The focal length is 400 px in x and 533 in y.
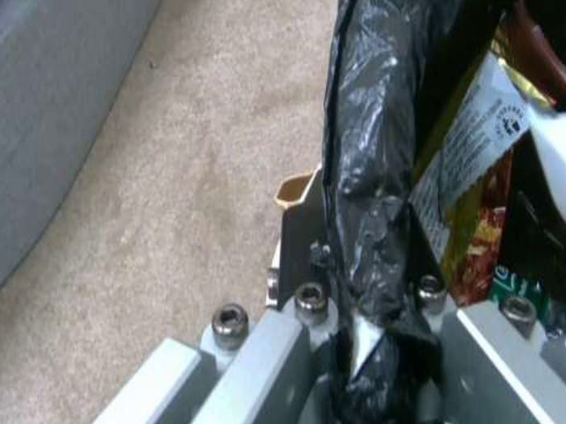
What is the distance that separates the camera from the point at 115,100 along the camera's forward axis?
0.60 meters

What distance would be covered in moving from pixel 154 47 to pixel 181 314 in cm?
36.1

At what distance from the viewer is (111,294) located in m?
0.47

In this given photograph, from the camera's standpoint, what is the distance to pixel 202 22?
2.160 feet

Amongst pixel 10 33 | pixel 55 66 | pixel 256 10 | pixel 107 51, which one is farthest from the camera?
pixel 256 10

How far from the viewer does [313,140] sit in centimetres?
53.1

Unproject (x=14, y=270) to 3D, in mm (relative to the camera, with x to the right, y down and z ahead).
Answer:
(-334, 55, 493)

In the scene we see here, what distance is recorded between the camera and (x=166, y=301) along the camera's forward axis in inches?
18.10

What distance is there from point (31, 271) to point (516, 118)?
534 mm

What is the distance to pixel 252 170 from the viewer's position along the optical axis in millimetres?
522

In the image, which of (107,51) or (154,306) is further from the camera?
(107,51)

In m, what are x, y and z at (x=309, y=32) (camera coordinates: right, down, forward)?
(0.043, -0.213, 0.618)

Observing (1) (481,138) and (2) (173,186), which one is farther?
(2) (173,186)

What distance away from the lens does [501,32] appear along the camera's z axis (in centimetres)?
17.0

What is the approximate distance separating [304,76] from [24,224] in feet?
1.29

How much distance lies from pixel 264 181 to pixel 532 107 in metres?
0.37

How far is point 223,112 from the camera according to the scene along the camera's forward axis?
1.871 feet

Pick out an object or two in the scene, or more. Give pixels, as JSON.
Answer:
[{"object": "black bag", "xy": [373, 112]}]
